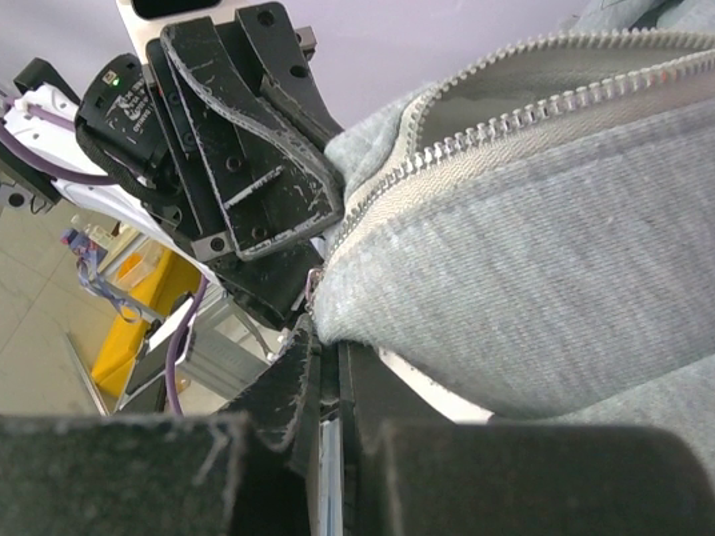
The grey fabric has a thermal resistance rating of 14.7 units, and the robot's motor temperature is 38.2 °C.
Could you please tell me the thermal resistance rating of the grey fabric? The grey fabric has a thermal resistance rating of 14.7 units.
How far is the spot at 28,367 from me, looking through this camera? About 243.7 centimetres.
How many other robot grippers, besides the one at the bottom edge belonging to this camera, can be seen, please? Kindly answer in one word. One
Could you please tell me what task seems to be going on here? Handling a zippered garment
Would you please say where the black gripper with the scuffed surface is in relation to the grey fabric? Left of the grey fabric
Need depth of the pale zipper teeth at 535,119 from the camera. About 10.4 centimetres.
